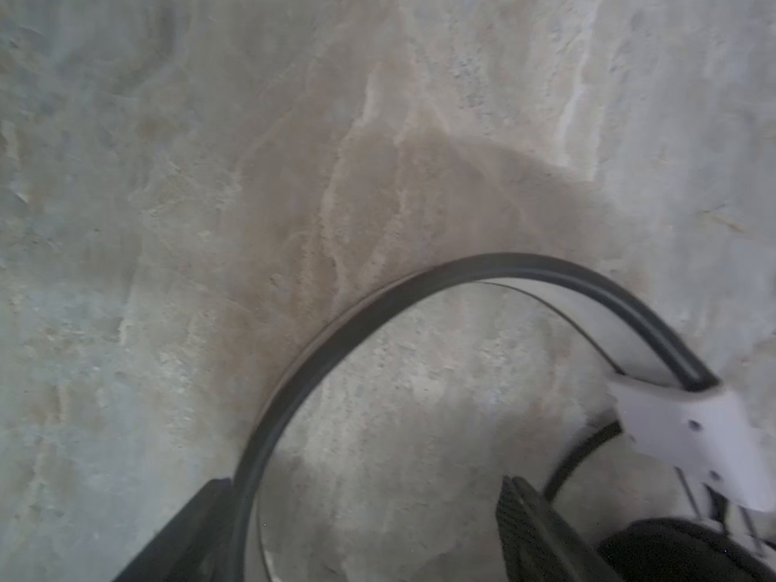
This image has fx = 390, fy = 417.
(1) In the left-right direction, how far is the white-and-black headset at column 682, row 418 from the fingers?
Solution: 10.5 cm right
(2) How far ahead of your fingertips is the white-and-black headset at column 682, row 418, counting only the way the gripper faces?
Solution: about 3.3 cm
